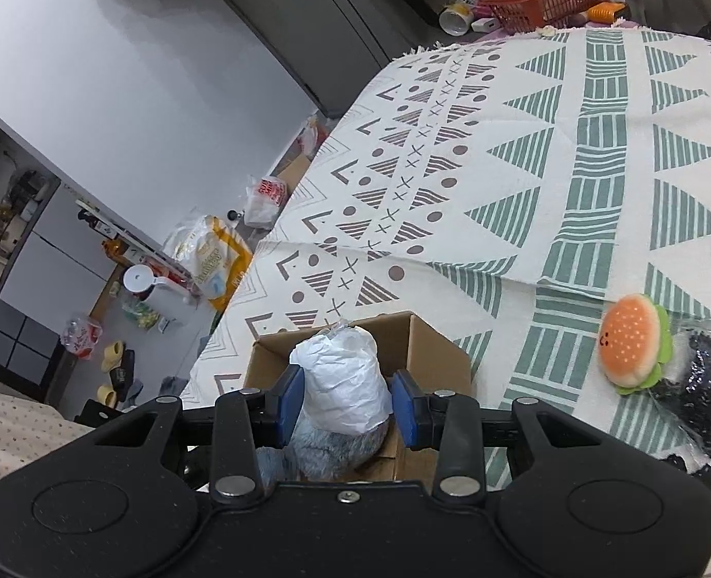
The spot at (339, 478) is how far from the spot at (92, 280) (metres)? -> 2.467 metres.
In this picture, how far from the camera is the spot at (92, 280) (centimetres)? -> 205.3 centimetres.
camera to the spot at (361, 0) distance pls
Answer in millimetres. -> 978 millimetres.
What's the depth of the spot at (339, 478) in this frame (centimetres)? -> 25.8 centimetres.
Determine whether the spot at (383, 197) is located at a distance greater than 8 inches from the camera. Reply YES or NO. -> YES.
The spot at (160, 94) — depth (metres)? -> 1.107 metres.
